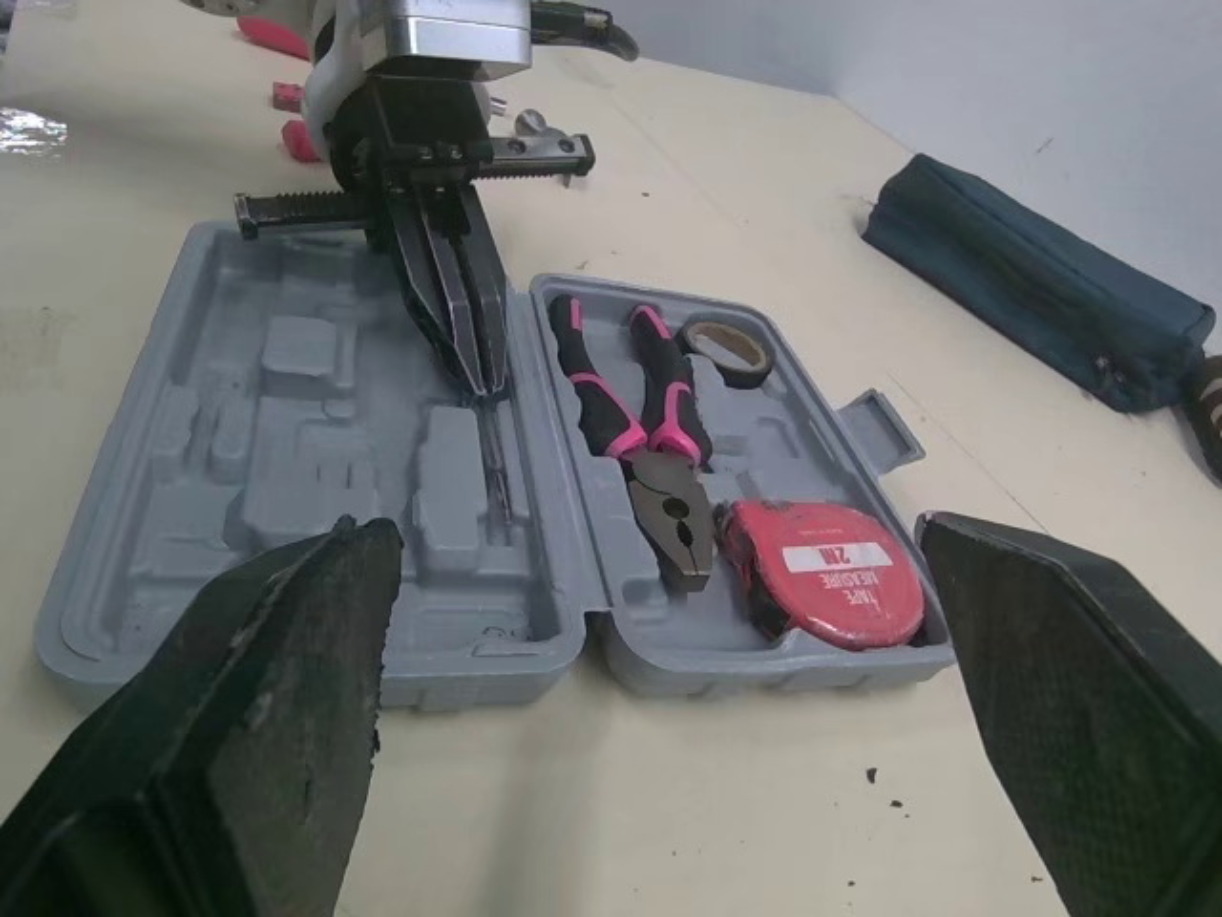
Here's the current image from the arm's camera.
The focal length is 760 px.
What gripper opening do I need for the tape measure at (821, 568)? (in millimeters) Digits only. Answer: 59
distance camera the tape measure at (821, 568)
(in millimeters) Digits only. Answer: 233
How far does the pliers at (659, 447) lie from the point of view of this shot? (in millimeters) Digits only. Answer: 266
